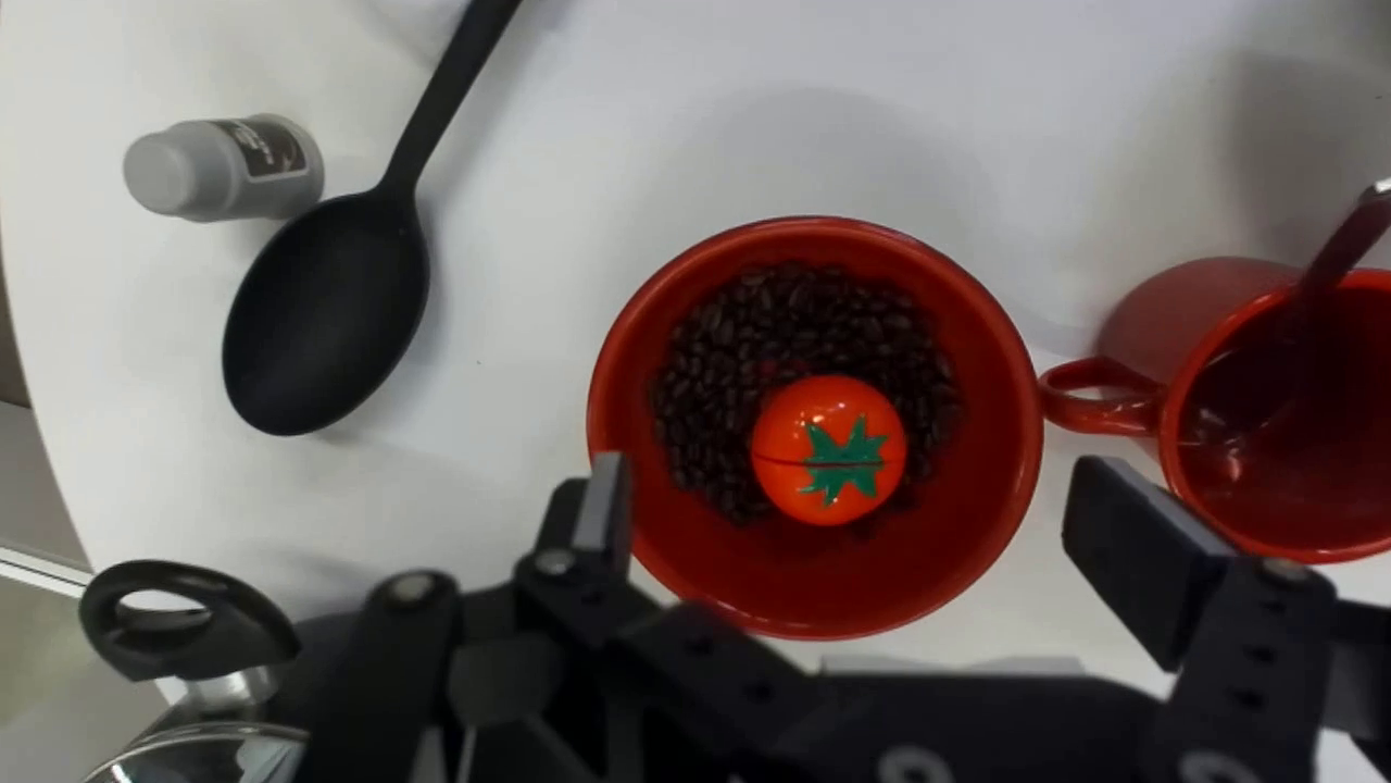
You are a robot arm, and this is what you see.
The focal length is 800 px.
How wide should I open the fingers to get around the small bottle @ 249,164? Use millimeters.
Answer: 38 mm
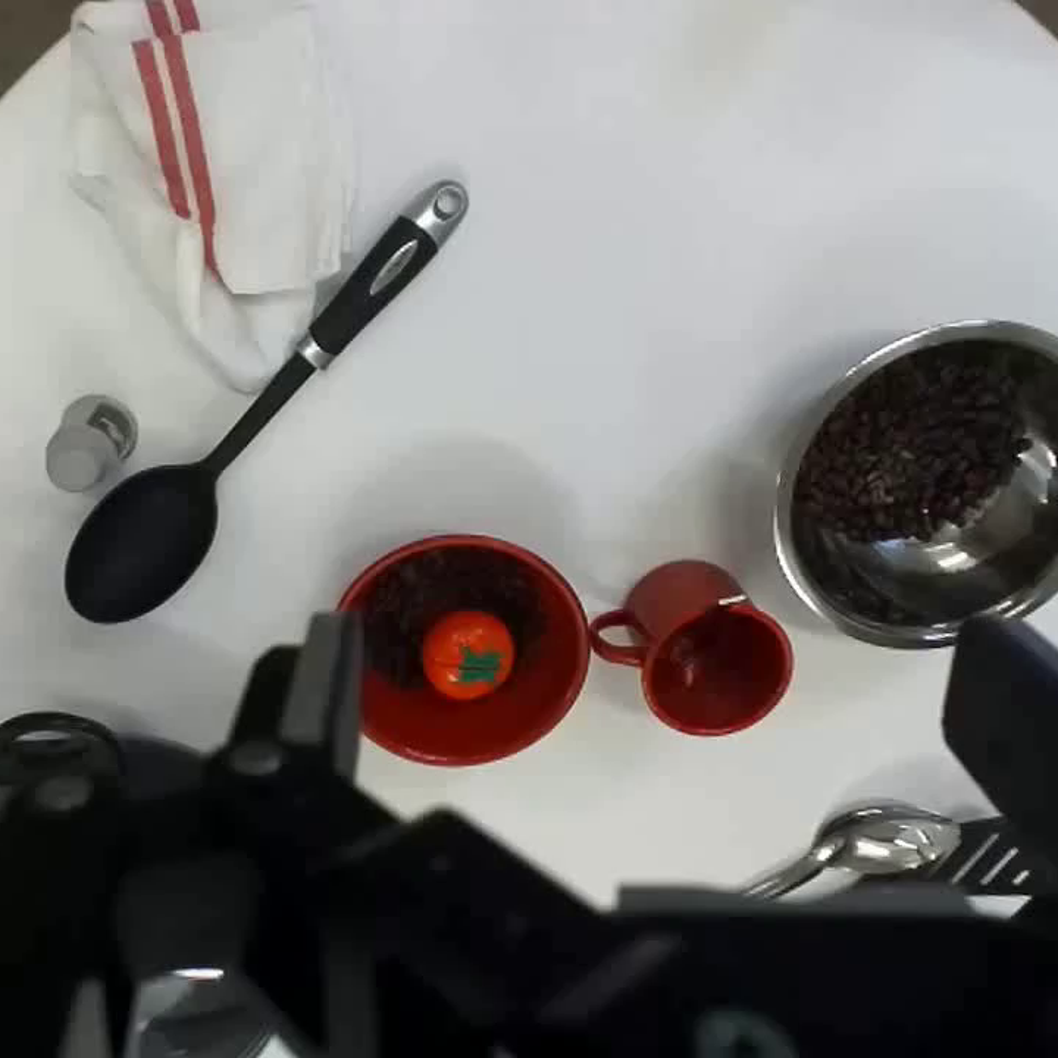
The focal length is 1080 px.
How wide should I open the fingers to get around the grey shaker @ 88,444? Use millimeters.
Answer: 42 mm
